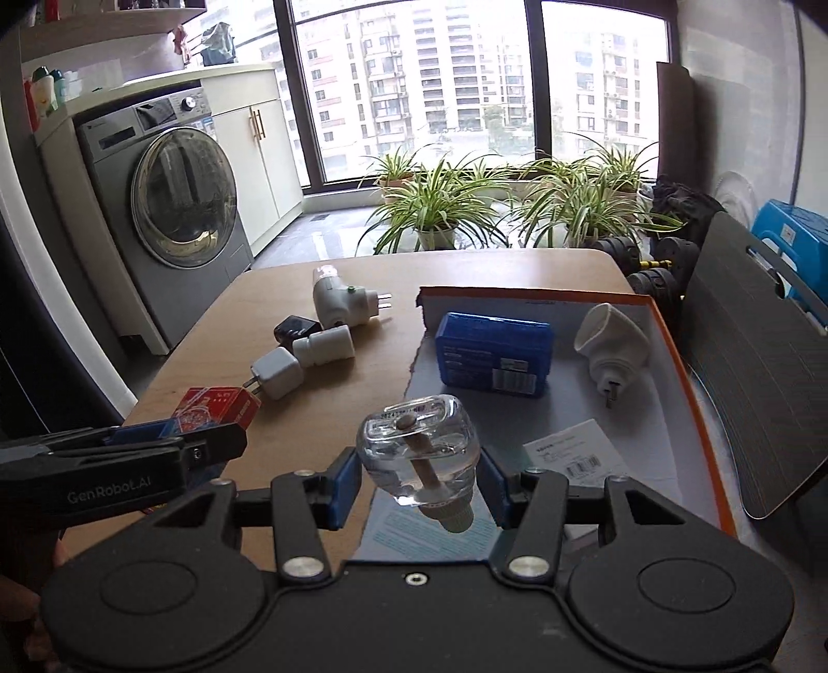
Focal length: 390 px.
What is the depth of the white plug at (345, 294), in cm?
40.2
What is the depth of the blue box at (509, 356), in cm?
28.8
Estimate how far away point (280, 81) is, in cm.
145.3
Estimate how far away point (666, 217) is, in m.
0.982
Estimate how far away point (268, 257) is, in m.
1.518
